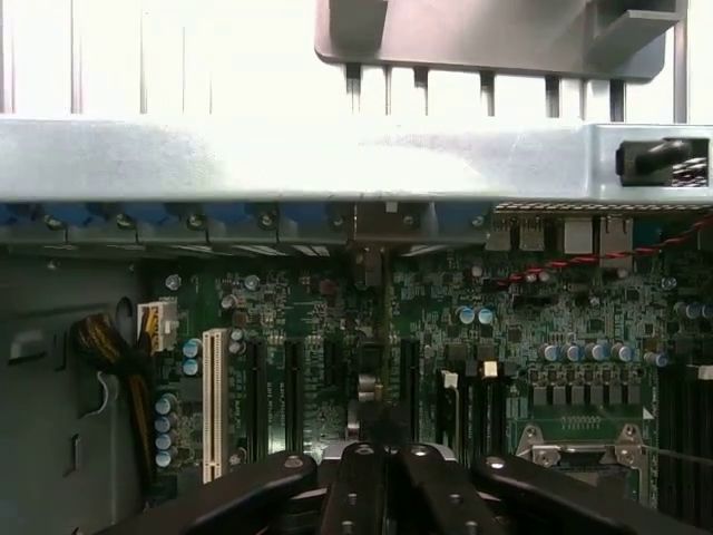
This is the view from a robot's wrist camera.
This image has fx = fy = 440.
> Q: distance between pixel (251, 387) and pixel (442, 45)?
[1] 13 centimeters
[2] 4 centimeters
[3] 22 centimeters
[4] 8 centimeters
[3]
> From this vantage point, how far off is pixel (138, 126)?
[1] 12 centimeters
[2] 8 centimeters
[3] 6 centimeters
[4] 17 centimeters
[2]
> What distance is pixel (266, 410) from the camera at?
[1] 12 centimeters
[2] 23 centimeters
[2]
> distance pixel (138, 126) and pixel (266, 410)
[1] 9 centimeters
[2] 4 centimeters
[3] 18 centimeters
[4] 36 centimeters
[3]
